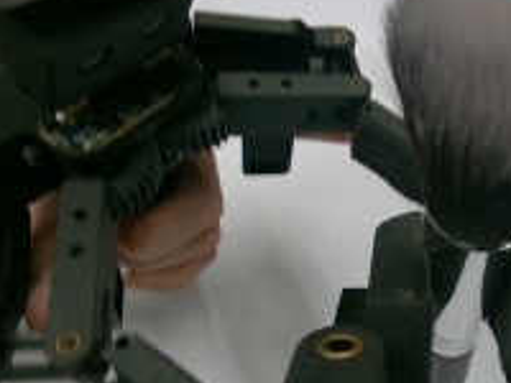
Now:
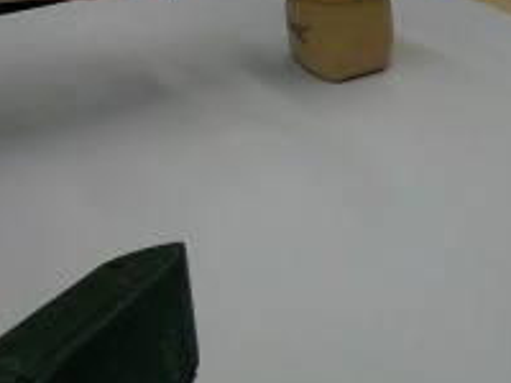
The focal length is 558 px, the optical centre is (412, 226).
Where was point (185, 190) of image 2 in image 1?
[323, 302]
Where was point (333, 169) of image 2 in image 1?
hidden
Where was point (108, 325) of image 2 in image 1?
on the gripper
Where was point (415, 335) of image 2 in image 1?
out of view
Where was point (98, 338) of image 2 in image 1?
on the gripper
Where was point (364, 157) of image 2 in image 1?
out of view
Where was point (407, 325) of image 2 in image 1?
out of view
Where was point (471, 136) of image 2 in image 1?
out of view
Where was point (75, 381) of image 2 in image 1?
on the gripper
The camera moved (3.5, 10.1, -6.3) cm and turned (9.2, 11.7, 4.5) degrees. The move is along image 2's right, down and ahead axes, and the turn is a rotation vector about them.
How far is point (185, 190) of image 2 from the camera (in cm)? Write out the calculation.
Same point in image 1: (323, 302)
Lens distortion: small
With the camera's turn undone = (323, 302) rotated by (-9.2, -11.7, -4.5) degrees = (205, 416)
Parallax in y = 416 - 190 = 226 px
Pixels from centre = 416 - 226 = 190 px
Depth = (focal length * move down - pixels from centre * move ahead) / parallax = (558 * 10.1 - 190 * (-6.3)) / 226 = (5635.8 - (-1197)) / 226 = 6832.8 / 226 = 30.2 cm
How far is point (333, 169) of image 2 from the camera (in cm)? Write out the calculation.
Same point in image 1: hidden, so can't triangulate
Depth ~ 31.7 cm
